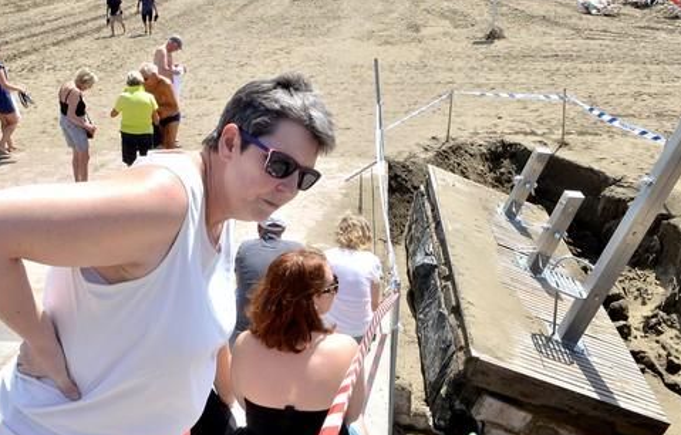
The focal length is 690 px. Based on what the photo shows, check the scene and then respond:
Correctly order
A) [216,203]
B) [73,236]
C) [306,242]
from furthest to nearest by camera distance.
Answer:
[306,242], [216,203], [73,236]

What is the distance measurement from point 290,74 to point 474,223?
5877 millimetres

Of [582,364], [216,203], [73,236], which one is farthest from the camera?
[582,364]

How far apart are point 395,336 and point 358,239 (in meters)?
0.70

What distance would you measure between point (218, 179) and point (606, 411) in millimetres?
4216

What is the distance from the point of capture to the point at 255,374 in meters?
2.69

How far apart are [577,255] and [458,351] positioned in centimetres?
383

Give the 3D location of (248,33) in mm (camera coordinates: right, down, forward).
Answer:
(-2713, -5416, 20527)

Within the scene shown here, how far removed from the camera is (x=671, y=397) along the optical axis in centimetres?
591

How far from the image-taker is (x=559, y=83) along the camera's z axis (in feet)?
47.5

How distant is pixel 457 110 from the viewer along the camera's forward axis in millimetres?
12172

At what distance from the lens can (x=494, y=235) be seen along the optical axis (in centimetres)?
725

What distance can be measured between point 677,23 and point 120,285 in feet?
80.1

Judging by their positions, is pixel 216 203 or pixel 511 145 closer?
pixel 216 203

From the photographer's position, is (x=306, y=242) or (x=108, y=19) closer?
(x=306, y=242)

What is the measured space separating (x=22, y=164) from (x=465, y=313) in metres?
7.22

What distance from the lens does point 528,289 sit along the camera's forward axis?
6.37 metres

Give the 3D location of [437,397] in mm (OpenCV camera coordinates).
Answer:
(755, 1404, 5393)

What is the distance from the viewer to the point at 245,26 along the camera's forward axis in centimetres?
2169

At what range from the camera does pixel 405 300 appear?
289 inches

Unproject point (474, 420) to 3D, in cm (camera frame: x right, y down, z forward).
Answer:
(99, 150, 509)

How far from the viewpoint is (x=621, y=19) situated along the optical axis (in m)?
23.4

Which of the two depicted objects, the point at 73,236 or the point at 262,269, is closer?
the point at 73,236
